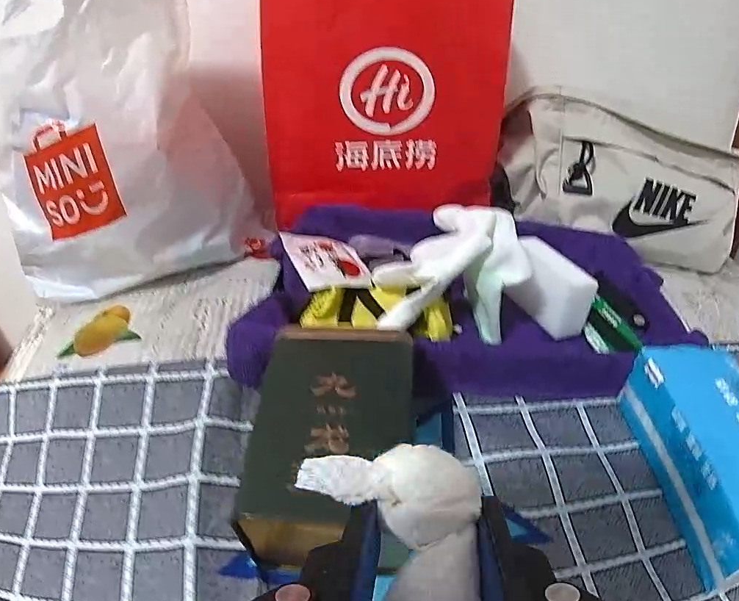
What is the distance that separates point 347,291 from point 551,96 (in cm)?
31.7

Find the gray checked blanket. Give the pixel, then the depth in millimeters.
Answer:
(65,458), 243 millimeters

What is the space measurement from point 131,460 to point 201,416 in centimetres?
5.6

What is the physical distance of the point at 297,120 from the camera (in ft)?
1.331

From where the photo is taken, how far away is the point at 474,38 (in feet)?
1.192

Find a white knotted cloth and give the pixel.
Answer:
[425, 510]

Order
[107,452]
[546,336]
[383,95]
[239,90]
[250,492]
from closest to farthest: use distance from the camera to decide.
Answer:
[250,492] < [107,452] < [546,336] < [383,95] < [239,90]

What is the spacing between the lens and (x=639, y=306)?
0.371 metres

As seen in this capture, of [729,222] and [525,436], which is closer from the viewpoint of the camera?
[525,436]

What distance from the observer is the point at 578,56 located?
49.3 centimetres

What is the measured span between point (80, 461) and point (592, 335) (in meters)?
0.394

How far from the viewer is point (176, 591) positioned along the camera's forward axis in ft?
0.588

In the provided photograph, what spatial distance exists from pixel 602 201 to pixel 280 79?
1.134 ft

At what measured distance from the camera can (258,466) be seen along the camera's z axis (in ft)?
0.597

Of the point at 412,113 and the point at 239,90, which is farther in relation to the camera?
the point at 239,90

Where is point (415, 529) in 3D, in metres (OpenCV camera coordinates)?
(0.011, 0.056, 0.101)

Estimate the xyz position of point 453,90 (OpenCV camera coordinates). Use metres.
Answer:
(0.072, -0.204, 0.394)

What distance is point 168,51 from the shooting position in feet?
0.972

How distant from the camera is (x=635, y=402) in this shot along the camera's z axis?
26.1 centimetres
